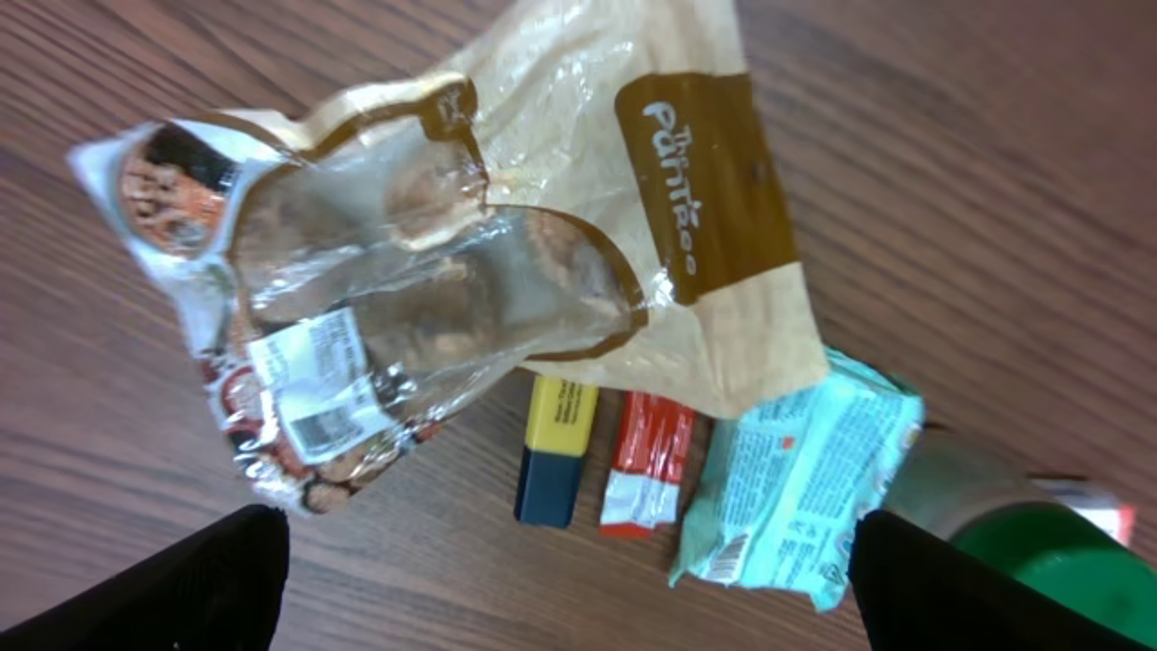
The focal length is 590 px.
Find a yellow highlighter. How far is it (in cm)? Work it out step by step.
Pixel: (564, 400)
Edge pixels: (524, 448), (583, 458)
Size in pixels = sqrt((583 - 524)**2 + (458 - 448)**2) = 60 px
Actual size ~ 2.4 cm
Depth = focal length * actual size / size in pixels = 590 * 2.4 / 60 = 23.6 cm
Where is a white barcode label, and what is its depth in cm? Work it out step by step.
Pixel: (311, 367)
Edge pixels: (296, 324), (347, 449)
Size in pixels = sqrt((347 - 296)**2 + (449 - 324)**2) = 135 px
Actual size ~ 4.6 cm
Depth = focal length * actual size / size in pixels = 590 * 4.6 / 135 = 20.1 cm
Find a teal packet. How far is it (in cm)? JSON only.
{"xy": [805, 460], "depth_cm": 22.5}
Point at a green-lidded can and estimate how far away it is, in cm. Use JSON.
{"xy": [962, 494], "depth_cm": 20.6}
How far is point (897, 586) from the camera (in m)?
0.081
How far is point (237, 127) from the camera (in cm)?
18.5
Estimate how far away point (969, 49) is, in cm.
21.0
